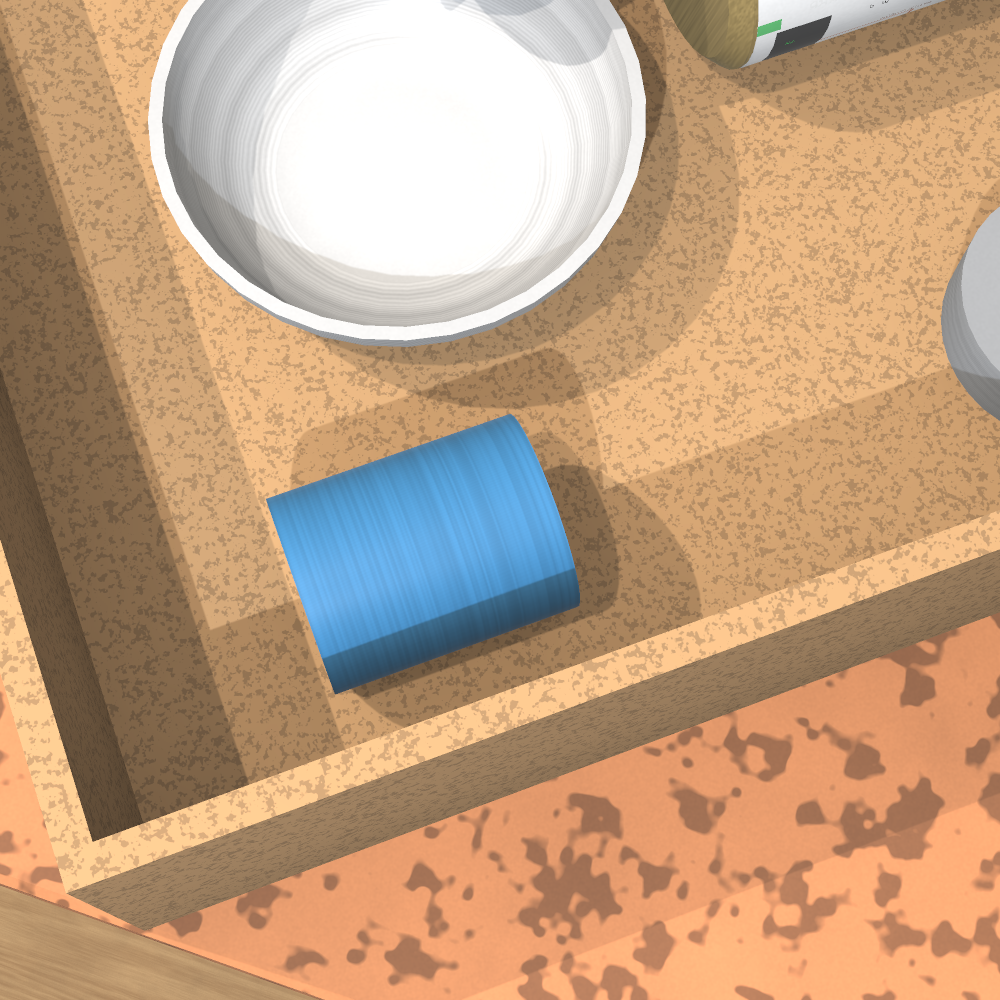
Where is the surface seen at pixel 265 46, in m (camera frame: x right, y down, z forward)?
(-0.053, -0.103, 0.428)

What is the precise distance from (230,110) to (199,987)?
980 mm

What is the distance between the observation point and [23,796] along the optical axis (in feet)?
1.282

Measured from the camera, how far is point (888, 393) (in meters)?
0.416

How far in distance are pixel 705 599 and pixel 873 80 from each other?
5.21 inches

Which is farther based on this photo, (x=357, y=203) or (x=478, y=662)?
(x=357, y=203)

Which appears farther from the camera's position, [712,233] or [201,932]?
[712,233]

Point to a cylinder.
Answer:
(426, 552)

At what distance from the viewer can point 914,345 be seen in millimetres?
419

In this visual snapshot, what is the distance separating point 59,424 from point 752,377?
0.502ft

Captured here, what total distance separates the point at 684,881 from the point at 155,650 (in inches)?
4.74

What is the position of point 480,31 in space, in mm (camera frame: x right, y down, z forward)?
(-4, -108, 433)

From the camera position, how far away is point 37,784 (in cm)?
31.6

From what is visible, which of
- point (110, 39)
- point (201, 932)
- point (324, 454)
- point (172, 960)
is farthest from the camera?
point (172, 960)

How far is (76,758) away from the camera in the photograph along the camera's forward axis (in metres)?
0.328

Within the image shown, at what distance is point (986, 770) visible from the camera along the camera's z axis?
394mm

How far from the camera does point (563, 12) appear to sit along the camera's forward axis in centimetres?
42.1

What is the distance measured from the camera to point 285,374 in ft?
1.365
